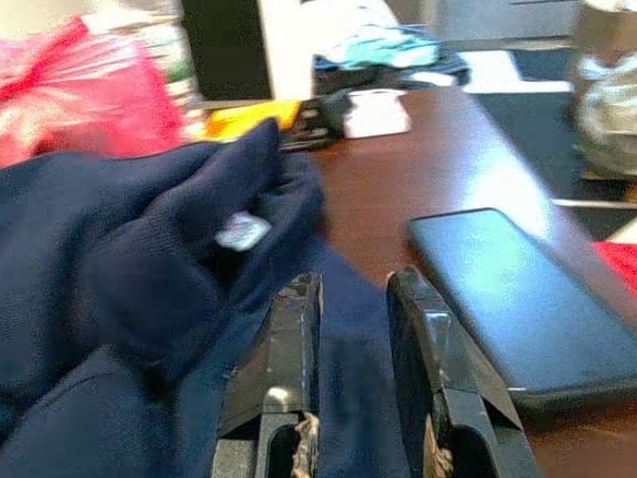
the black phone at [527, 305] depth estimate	221 mm.
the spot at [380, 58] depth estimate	1072 mm.
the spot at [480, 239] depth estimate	269 mm.
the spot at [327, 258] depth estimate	284 mm.
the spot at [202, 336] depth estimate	189 mm.
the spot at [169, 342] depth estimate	175 mm.
